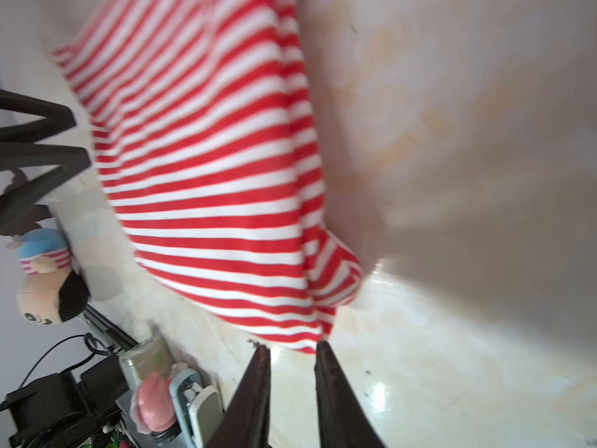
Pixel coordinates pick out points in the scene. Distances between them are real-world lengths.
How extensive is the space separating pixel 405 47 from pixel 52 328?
0.828m

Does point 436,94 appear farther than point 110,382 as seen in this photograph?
No

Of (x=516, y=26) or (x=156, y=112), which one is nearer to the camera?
(x=516, y=26)

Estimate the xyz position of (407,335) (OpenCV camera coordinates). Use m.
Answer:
(0.050, 0.047, 0.118)

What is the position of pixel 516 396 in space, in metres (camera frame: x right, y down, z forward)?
(0.082, 0.060, 0.099)

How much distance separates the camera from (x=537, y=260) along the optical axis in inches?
3.23

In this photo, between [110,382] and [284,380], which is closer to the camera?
[284,380]

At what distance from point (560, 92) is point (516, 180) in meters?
0.023

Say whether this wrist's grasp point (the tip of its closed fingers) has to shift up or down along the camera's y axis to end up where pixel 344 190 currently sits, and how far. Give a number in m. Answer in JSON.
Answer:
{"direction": "up", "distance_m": 0.061}

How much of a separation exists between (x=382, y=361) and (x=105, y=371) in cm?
45.3

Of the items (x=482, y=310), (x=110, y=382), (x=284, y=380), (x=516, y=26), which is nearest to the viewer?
(x=516, y=26)

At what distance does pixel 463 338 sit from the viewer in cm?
10.4

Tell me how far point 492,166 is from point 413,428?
0.124m

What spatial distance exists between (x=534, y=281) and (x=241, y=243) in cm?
10.6

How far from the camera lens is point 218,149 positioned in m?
0.106

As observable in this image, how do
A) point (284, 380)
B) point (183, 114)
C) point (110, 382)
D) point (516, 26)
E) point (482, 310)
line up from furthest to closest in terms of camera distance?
point (110, 382), point (284, 380), point (183, 114), point (482, 310), point (516, 26)

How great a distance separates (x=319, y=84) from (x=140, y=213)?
5.46 inches

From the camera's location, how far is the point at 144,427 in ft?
0.882

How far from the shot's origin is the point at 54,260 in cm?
46.7

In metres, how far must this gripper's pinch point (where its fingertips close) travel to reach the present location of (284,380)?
0.111

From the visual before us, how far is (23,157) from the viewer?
146mm

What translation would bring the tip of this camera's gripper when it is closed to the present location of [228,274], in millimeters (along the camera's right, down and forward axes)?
(-30, -24, 25)

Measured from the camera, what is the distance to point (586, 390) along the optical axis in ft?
0.283

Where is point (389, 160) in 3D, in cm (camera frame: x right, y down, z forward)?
(3.5, -2.3, 9.7)

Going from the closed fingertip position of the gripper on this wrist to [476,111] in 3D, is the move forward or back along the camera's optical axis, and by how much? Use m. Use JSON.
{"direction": "back", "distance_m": 0.018}

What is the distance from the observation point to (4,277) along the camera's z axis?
1.682ft

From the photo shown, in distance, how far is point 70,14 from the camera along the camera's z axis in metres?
0.201
